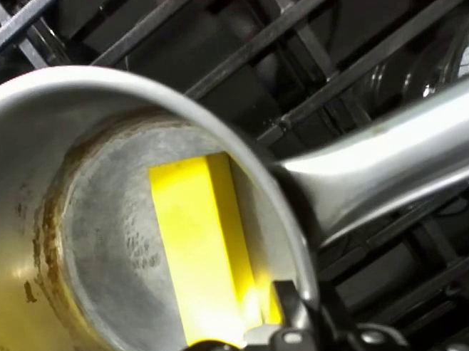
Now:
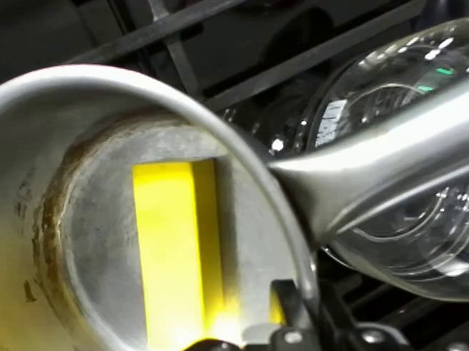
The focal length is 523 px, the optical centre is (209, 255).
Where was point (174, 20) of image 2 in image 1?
[299, 8]
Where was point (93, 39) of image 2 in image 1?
[232, 43]
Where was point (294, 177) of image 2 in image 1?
moved
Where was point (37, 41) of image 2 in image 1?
[187, 58]
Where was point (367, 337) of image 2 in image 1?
on the gripper
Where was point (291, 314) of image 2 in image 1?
on the gripper
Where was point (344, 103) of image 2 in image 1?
out of view
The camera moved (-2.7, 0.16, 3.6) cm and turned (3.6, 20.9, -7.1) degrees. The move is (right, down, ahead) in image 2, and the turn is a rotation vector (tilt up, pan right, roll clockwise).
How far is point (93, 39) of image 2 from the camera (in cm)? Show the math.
Same point in image 1: (232, 43)
Lens distortion: small
Without the rotation = (232, 43) rotated by (-3.6, -20.9, 7.1) degrees = (63, 65)
Shift in x = 63 - 93 = -30 px
Pixels from centre = 63 - 209 = -146 px
Depth = (focal length * move right - pixels from centre * move ahead) / shift = (523 * (-2.7) - (-146) * 3.6) / (-30) = (-1412.1 - (-525.6)) / (-30) = -886.5 / (-30) = 29.6 cm
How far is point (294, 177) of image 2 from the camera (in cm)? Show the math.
Same point in image 1: it moved, so can't triangulate
Depth by eye: about 16.9 cm
